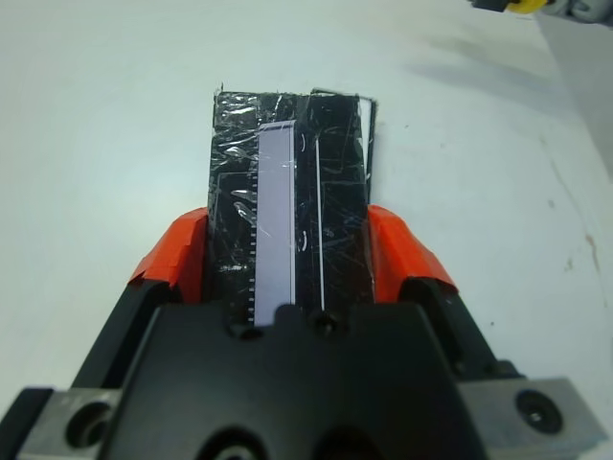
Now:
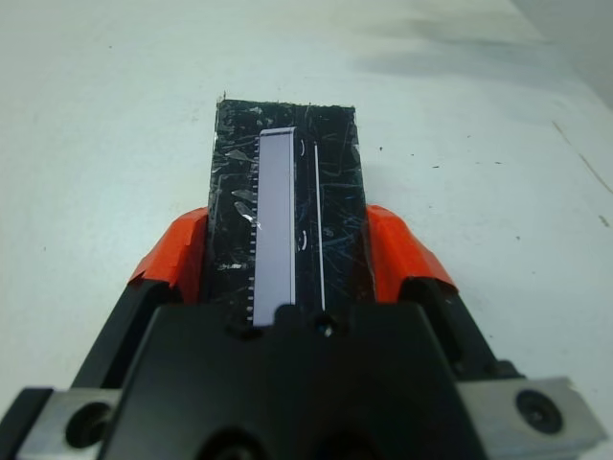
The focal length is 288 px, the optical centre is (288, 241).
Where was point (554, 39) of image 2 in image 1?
[569, 77]
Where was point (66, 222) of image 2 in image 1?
[191, 128]
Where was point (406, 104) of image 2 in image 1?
[434, 101]
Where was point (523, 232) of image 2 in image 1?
[489, 195]
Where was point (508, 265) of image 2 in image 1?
[471, 210]
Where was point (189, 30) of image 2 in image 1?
[282, 15]
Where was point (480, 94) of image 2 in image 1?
[492, 104]
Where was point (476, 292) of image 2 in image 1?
[445, 219]
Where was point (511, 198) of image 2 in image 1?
[489, 174]
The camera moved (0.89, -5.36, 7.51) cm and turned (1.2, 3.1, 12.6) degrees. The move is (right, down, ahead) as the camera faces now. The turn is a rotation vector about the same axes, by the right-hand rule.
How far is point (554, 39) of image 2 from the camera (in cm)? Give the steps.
In image 1: (569, 77)
Lens distortion: too large to triangulate
Estimated depth ≈ 23.8 cm
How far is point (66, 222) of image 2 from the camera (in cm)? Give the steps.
In image 1: (191, 128)
Lens distortion: small
Corrected for the turn = (191, 128) rotated by (-1.2, -3.1, -12.6) degrees = (152, 158)
Disparity in x = 152 − 66 = 86 px
Pixels from centre = 152 − 288 = -136 px
Depth = (focal length × move right − pixels from centre × move ahead) ÷ disparity = (288 × 0.89 − (-136) × 7.51) ÷ 86 = (256.32 − (-1021.36)) ÷ 86 = 1277.68 ÷ 86 = 14.9 cm
